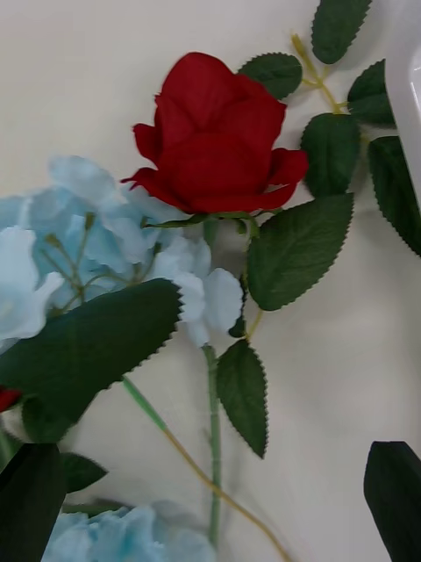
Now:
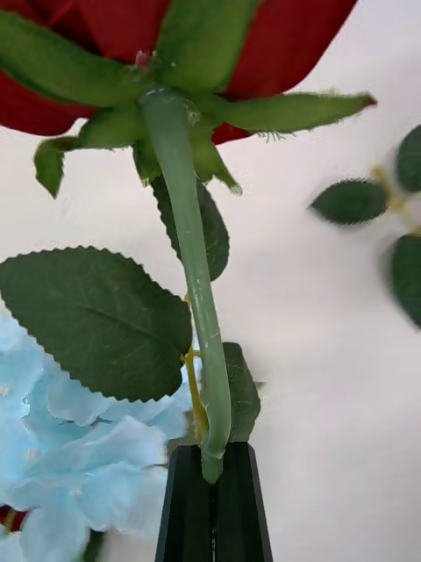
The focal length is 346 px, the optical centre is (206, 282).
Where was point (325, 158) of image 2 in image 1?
[246, 34]
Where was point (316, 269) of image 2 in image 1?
hidden
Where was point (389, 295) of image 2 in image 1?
[311, 179]
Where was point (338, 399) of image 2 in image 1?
hidden
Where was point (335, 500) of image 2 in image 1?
hidden
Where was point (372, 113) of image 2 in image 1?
out of view
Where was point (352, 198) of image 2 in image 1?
[270, 75]
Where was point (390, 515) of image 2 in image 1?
[307, 391]
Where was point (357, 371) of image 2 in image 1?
hidden
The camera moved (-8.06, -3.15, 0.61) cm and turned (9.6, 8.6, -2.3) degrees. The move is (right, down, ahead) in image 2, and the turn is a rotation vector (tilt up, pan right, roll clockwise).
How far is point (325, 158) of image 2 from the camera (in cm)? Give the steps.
Match in image 1: (246, 34)
Lens distortion: small
With the camera's turn undone = (246, 34) rotated by (-9.6, -8.6, 2.3) degrees = (200, 115)
Parallax in x = 200 - 325 = -125 px
Pixels from centre = 200 - 206 = -6 px
Depth = (focal length * move right - pixels from centre * move ahead) / parallax = (346 * (-8.06) - (-6) * 0.61) / (-125) = (-2788.76 - (-3.66)) / (-125) = -2785.1 / (-125) = 22.3 cm
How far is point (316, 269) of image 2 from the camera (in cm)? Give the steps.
Match in image 1: hidden, so can't triangulate
Depth by eye ~ 21.8 cm
